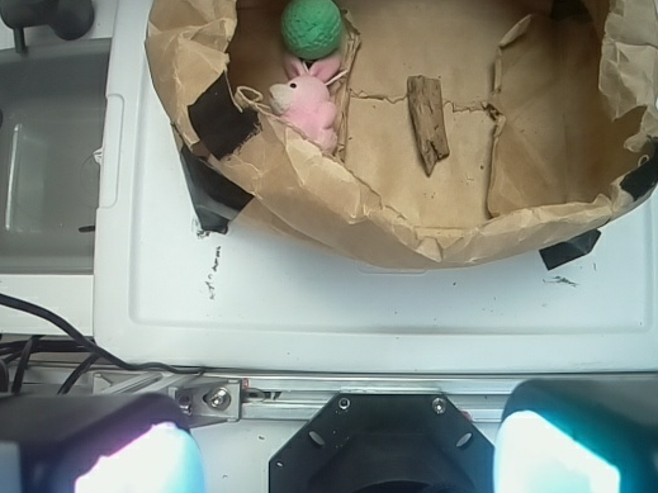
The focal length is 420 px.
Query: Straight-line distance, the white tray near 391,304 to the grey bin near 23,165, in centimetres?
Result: 30.3
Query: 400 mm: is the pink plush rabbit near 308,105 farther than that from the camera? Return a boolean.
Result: False
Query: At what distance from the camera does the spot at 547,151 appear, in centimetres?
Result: 28.3
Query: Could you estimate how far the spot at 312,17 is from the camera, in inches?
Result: 10.2
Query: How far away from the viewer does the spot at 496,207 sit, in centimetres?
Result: 27.6
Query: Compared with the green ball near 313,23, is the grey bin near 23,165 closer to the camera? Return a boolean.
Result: False
